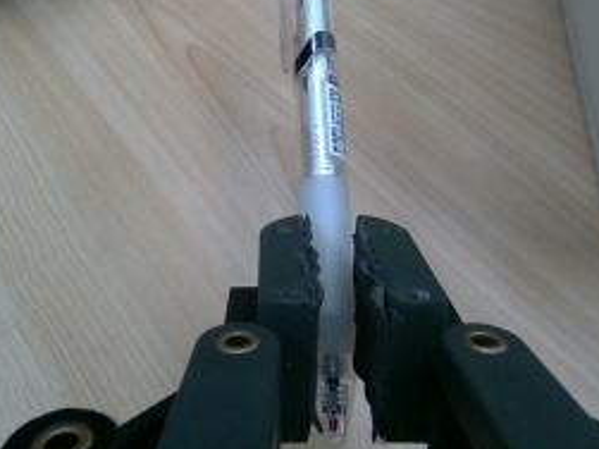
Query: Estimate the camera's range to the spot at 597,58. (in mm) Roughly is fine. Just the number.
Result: 179
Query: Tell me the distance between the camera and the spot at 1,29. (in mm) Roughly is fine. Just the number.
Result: 228
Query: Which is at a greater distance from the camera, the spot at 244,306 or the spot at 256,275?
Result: spot at 256,275
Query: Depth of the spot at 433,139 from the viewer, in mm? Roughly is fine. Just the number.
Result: 186
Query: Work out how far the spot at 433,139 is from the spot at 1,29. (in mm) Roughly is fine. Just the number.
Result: 195
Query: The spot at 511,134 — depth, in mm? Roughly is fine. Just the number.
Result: 186
